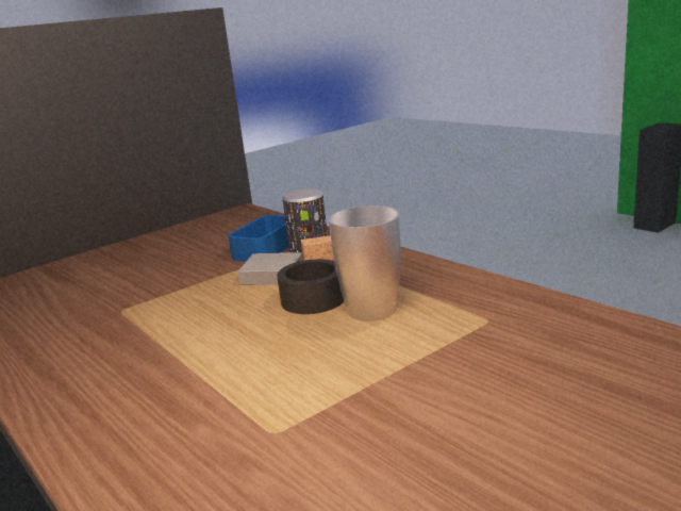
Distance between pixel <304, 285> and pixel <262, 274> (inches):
6 inches
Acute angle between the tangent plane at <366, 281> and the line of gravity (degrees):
6 deg
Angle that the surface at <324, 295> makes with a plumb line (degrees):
0 deg
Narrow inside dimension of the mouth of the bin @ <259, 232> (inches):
3 inches
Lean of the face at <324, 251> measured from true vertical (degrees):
0 deg
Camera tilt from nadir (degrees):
69 deg
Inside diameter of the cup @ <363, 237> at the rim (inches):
4 inches
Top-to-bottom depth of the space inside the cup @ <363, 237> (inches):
6 inches
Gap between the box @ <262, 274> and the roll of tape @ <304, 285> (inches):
1 inch
